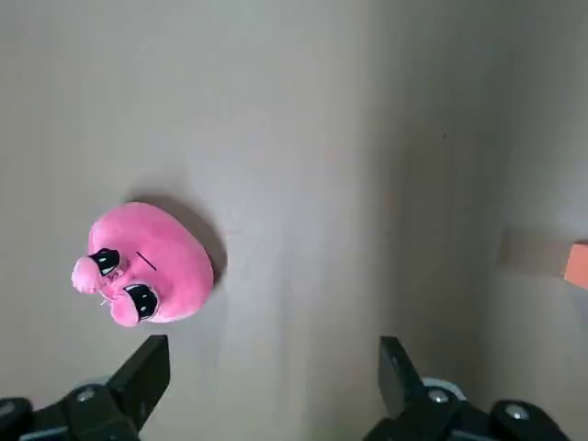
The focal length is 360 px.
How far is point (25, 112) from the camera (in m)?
0.567
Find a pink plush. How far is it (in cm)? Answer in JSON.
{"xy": [147, 277], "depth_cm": 47.0}
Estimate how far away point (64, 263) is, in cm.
61.2
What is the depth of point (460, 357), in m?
0.610
